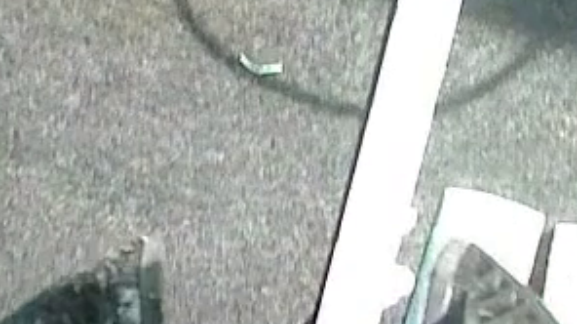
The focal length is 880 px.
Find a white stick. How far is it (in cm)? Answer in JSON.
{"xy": [396, 145], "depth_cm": 18.8}
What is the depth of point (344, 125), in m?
0.19
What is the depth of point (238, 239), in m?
0.19
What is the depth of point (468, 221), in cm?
18.7
